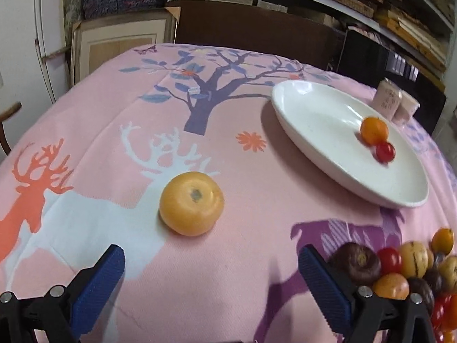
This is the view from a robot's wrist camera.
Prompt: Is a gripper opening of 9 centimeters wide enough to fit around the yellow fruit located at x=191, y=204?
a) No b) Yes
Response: b) Yes

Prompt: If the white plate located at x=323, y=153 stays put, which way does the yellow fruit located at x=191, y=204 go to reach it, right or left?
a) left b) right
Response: b) right

